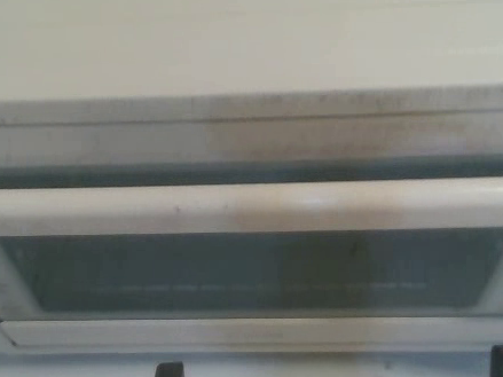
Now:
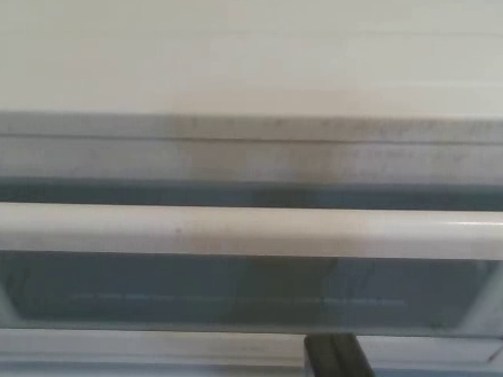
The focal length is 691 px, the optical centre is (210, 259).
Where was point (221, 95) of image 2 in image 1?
[219, 75]
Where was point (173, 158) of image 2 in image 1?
[175, 141]
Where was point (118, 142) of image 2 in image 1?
[121, 127]
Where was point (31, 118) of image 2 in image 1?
[35, 107]
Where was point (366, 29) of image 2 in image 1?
[362, 3]
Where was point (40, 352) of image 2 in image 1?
[64, 344]
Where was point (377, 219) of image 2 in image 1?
[376, 189]
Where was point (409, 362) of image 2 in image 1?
[431, 343]
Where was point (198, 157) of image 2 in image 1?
[200, 138]
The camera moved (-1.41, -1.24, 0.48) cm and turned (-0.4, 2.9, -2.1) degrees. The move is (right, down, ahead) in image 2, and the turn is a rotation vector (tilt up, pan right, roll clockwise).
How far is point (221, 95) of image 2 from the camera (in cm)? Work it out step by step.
In image 1: (219, 75)
Lens distortion: small
Corrected for the turn = (219, 75) rotated by (0.4, -2.9, 2.1) degrees = (191, 70)
Shift in x = 191 − 221 = -30 px
Pixels from centre = 191 − 210 = -19 px
Depth = (focal length × move right − pixels from centre × move ahead) / shift = (691 × (-1.41) − (-19) × 0.48) / (-30) = (-974.31 − (-9.12)) / (-30) = -965.19 / (-30) = 32.2 cm
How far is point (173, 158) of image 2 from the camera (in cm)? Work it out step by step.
In image 1: (175, 141)
Lens distortion: small
Corrected for the turn = (175, 141) rotated by (0.4, -2.9, 2.1) degrees = (144, 134)
Shift in x = 144 − 173 = -29 px
Pixels from centre = 144 − 210 = -66 px
Depth = (focal length × move right − pixels from centre × move ahead) / shift = (691 × (-1.41) − (-66) × 0.48) / (-29) = (-974.31 − (-31.68)) / (-29) = -942.63 / (-29) = 32.5 cm
